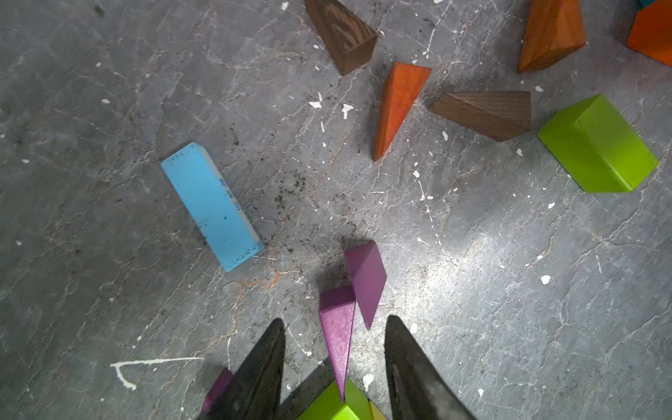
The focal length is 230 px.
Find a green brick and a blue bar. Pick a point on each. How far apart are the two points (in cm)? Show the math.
Green brick: pixel (589, 137), depth ≈ 15.8 cm
Blue bar: pixel (190, 168), depth ≈ 16.4 cm
Difference across the image ≈ 27.5 cm
Depth difference = 16.4 − 15.8 = 0.6 cm
Distance = √(difference across the image² + depth difference²) = √(27.5² + 0.6²) = 27.5 cm
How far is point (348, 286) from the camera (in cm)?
17.7
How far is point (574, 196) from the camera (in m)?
0.19
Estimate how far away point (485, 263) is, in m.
0.18
